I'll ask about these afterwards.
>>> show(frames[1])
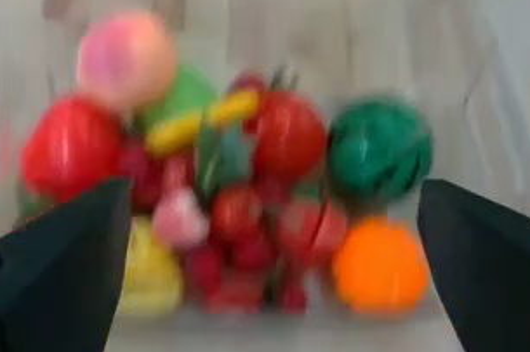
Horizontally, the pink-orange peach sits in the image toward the left.
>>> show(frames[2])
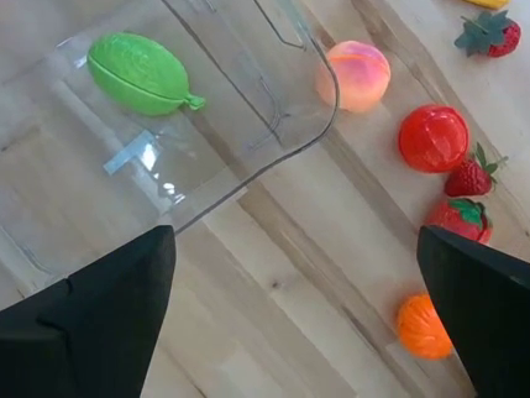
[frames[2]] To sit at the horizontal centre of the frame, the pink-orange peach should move left.
